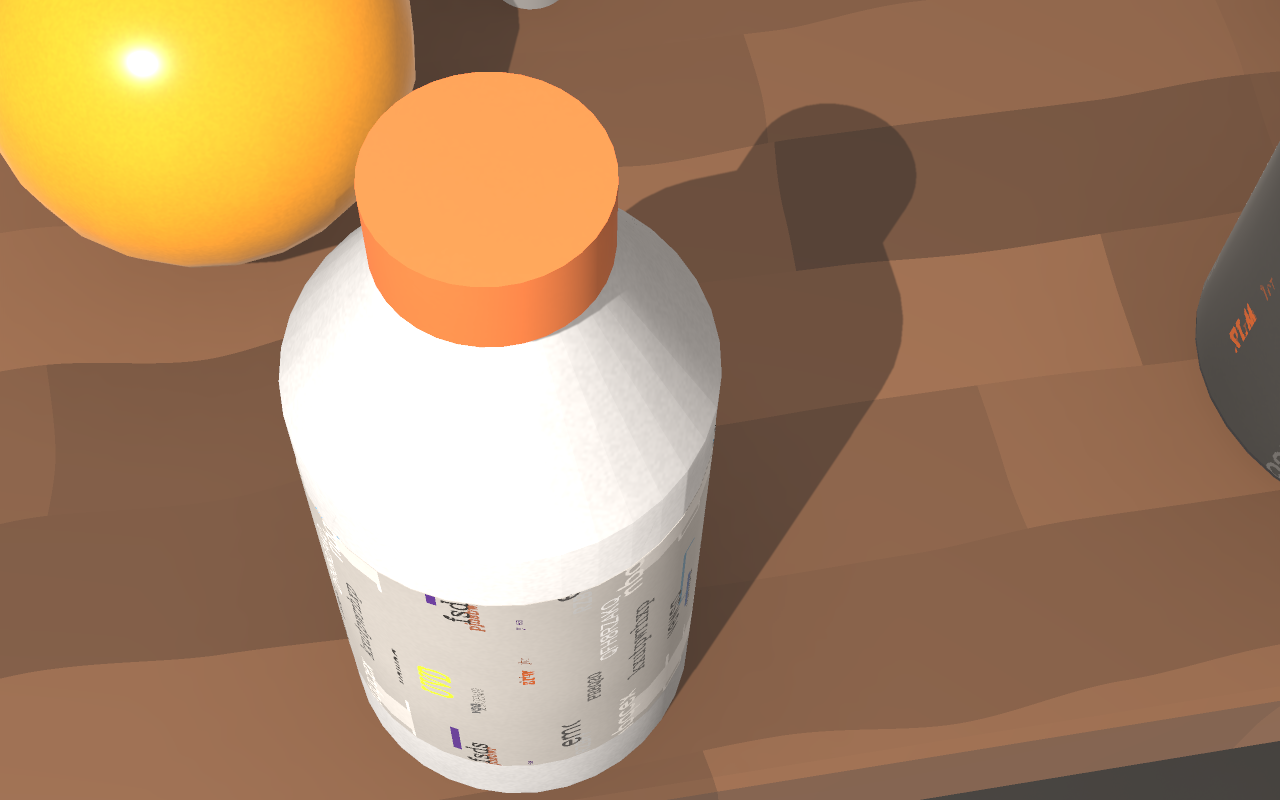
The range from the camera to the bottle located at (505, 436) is two hundred twenty-eight millimetres.
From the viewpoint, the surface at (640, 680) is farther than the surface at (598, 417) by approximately sixty-five millimetres.
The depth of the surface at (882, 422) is three hundred fifty-eight millimetres.
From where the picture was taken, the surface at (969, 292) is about three hundred seventy-three millimetres away.
